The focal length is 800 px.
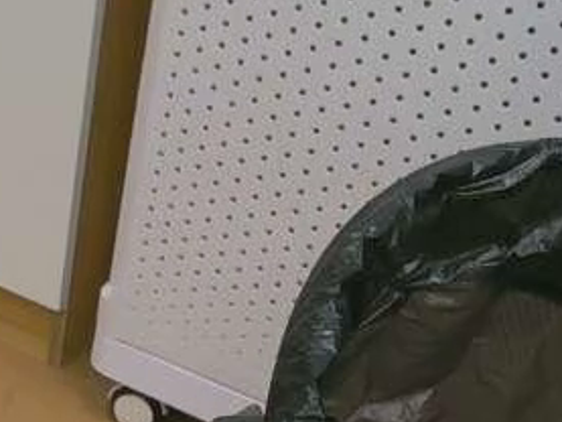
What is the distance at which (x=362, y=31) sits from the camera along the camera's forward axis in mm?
547

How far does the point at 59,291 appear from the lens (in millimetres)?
741

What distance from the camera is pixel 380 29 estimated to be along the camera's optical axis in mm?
542

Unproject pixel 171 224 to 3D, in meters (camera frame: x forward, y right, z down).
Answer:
(0.646, -0.089, 0.011)

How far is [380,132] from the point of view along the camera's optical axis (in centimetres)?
56.0

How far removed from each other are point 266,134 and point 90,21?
182 millimetres

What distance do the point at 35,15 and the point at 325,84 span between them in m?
0.266

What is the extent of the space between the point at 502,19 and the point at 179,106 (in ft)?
0.788

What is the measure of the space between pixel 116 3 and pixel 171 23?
0.238 feet

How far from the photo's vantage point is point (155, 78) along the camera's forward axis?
0.616 m

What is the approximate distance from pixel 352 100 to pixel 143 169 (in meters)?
0.185

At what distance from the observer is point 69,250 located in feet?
2.370

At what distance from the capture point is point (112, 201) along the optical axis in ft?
2.374

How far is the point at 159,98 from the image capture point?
62.0cm

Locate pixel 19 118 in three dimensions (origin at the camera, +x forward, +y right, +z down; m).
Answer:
(0.700, -0.231, -0.081)

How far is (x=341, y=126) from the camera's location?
0.571 metres

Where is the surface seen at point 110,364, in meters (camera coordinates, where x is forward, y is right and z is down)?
(0.708, -0.153, 0.138)
